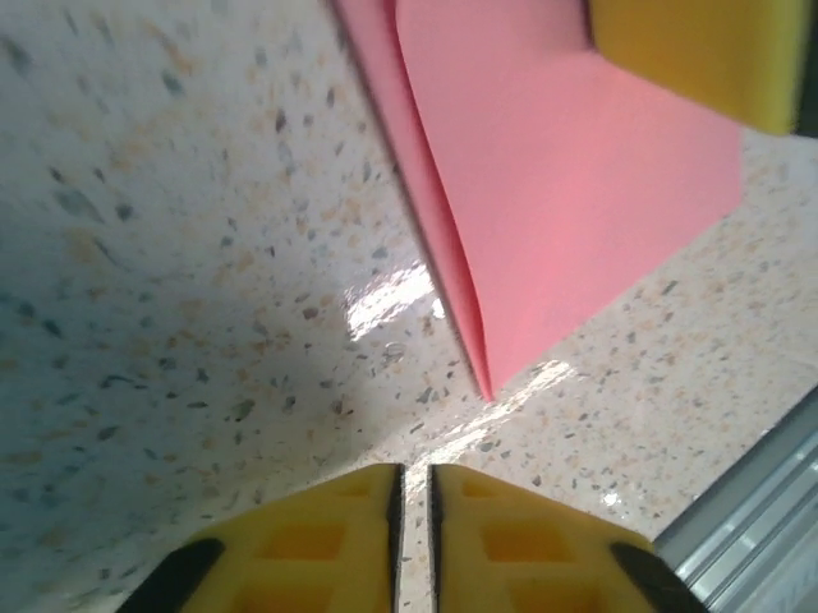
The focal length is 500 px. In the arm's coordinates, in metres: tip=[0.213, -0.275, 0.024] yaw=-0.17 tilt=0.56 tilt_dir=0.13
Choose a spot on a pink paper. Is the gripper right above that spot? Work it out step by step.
Pink paper: pixel (560, 173)
Spot straight below the gripper: (381, 449)
Error right in the image: about 0.043 m
Error up in the image: about 0.055 m
Image right, in the arm's axes = (cos(yaw), sin(yaw)) = (cos(-0.17), sin(-0.17)) = (0.986, -0.169)
Image up, in the arm's axes = (-sin(yaw), cos(yaw)) = (0.169, 0.986)
Move = error right * image right + error up * image up = 0.043 * (0.986, -0.169) + 0.055 * (0.169, 0.986) = (0.052, 0.047) m
Goal = tip + move = (0.213, -0.275) + (0.052, 0.047) = (0.265, -0.228) m
Length of the move = sqrt(0.052^2 + 0.047^2) = 0.070 m
Lined up (within 0.02 m)? 0.070 >= 0.02, so no
